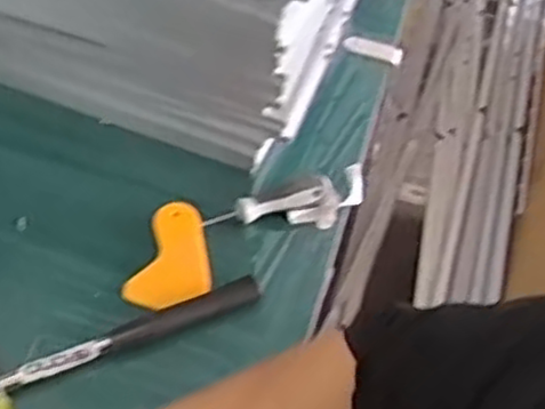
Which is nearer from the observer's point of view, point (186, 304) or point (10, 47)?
point (186, 304)

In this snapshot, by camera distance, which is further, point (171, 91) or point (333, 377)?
point (171, 91)

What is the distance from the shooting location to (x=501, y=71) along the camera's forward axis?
1101 millimetres

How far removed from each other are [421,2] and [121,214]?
0.560m

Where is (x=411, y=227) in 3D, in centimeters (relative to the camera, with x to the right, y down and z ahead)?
(16.6, 2.8, 97.6)

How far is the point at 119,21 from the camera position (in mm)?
702

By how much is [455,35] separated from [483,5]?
0.322 ft

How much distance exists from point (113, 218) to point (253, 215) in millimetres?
269

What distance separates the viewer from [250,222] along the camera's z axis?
28.05 inches

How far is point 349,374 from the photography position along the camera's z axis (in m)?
0.479

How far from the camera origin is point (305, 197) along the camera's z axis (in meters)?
0.733

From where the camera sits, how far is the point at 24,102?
83.3 cm

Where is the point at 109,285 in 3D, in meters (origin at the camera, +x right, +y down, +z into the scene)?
(-0.203, 0.100, 0.989)

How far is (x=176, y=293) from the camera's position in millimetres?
669

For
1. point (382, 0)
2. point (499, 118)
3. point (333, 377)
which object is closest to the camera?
point (333, 377)

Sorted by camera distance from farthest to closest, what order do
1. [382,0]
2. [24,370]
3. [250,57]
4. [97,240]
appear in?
[382,0] → [97,240] → [250,57] → [24,370]

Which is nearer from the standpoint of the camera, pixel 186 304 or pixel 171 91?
pixel 186 304

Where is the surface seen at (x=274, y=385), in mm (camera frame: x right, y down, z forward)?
(1, 110, 486)

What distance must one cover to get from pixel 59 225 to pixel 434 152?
475mm

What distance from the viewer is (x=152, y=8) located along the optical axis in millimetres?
675

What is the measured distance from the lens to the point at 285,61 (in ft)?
2.094

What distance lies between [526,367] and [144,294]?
40.5 cm

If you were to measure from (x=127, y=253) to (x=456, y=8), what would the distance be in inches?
24.19
